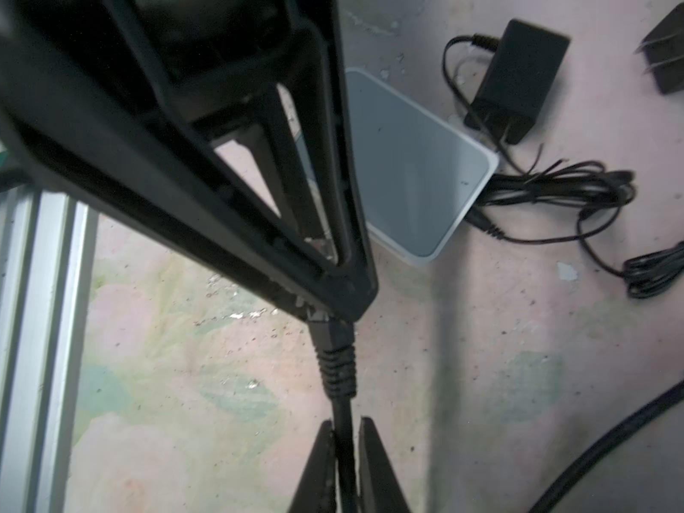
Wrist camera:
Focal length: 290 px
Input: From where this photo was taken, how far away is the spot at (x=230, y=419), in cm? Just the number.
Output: 17.5
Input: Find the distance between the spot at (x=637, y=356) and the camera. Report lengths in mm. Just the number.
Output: 157
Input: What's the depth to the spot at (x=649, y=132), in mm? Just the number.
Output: 174
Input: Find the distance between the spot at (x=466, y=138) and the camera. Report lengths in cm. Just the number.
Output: 16.1
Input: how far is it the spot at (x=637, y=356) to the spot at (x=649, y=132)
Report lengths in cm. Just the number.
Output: 12.3
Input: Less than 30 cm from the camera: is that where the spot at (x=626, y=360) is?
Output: yes
